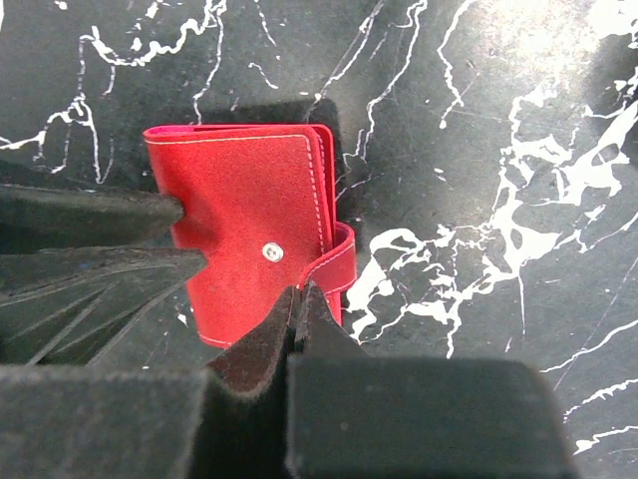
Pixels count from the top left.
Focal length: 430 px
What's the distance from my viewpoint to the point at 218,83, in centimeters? 17.0 cm
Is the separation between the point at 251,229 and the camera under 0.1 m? no
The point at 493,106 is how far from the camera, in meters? 0.152 m
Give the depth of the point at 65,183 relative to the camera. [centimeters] 15.3 cm
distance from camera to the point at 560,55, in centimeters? 14.1 cm
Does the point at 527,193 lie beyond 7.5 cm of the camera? yes
